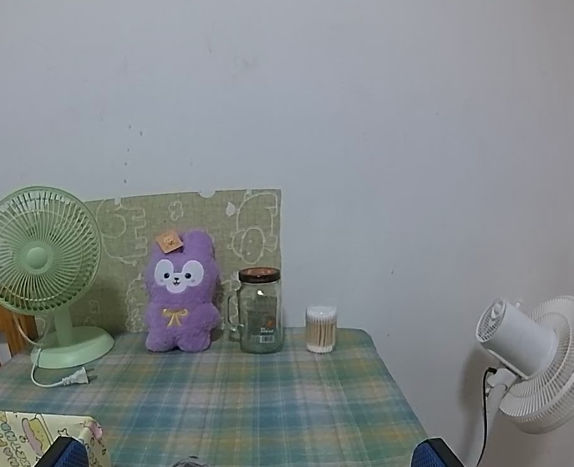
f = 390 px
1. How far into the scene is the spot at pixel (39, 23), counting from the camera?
About 0.671 m
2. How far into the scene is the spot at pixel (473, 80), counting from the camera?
About 0.759 m
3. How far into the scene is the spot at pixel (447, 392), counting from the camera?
About 0.829 m
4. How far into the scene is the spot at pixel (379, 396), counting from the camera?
About 0.512 m
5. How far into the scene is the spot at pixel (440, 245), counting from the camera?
About 0.791 m
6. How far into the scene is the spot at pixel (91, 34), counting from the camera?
About 0.690 m
